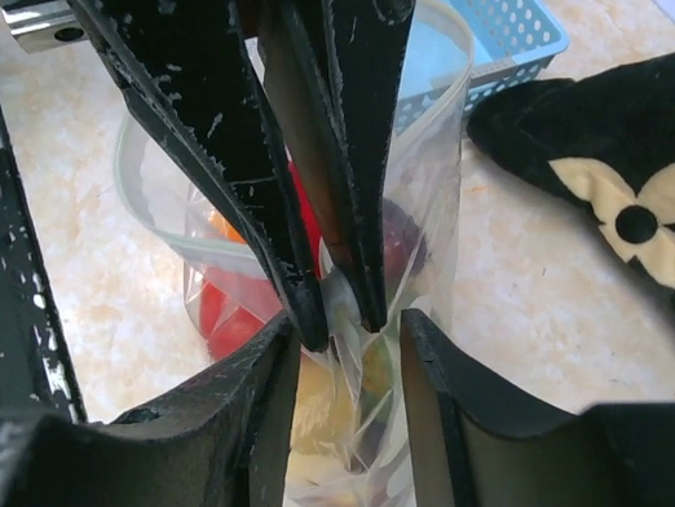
The distance from the camera to pixel column 30, row 194 is 415 mm.
Measured point to point, pixel column 572, row 104 and pixel column 20, row 246 are 434 mm apart.
Out of pixel column 75, row 93 and pixel column 175, row 7, closest to the camera is pixel column 175, row 7.
As for pixel column 269, row 468 and pixel column 587, row 150, the farther away is pixel column 587, row 150.
Pixel column 20, row 246 lies at roughly 395 mm from the camera.
Pixel column 572, row 104 sits 374 mm from the camera.
Taking depth into account, pixel column 587, row 150 and pixel column 75, row 93 are 438 mm apart.
